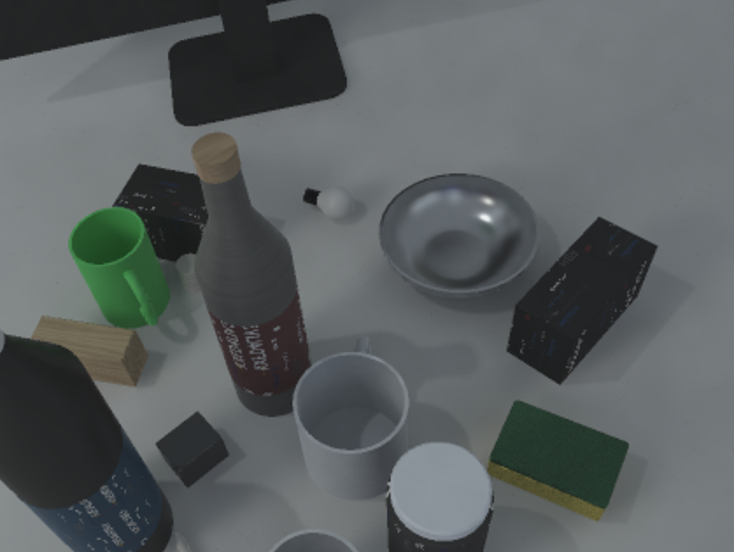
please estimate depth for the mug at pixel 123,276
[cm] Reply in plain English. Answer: About 73.1 centimeters from the camera.
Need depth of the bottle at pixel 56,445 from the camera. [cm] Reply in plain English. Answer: Estimated at 46.3 centimeters.
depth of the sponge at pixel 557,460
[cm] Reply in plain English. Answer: I'd estimate 66.0 centimeters.
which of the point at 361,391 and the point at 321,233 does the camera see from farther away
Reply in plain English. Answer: That would be the point at 321,233.
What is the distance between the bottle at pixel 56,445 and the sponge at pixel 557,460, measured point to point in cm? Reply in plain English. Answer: Roughly 39.7 centimeters in a straight line.
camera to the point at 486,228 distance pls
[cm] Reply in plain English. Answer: Roughly 84.9 centimeters.
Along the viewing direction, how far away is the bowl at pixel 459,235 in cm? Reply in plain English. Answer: The depth is 84.7 centimeters.
